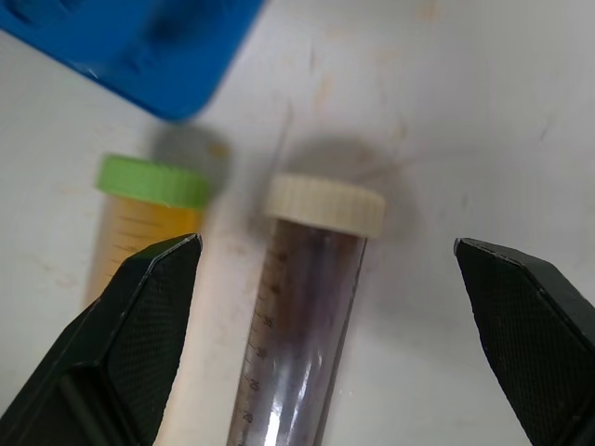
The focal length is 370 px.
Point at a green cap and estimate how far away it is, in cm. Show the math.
Pixel: (126, 177)
Endpoints: (100, 171), (208, 194)
Size in the image = sqrt((208 - 100)^2 + (194 - 171)^2) = 110 px
True size ≈ 3.7 cm
Distance = focal length * true size / size in the image = 370 * 3.7 / 110 = 12.4 cm
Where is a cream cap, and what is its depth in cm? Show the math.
Pixel: (321, 203)
Endpoints: (268, 192), (383, 216)
Size in the image = sqrt((383 - 268)^2 + (216 - 192)^2) = 117 px
True size ≈ 3.6 cm
Distance = focal length * true size / size in the image = 370 * 3.6 / 117 = 11.4 cm
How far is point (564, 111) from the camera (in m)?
0.117
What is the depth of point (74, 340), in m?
0.059
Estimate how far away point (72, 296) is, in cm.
15.1
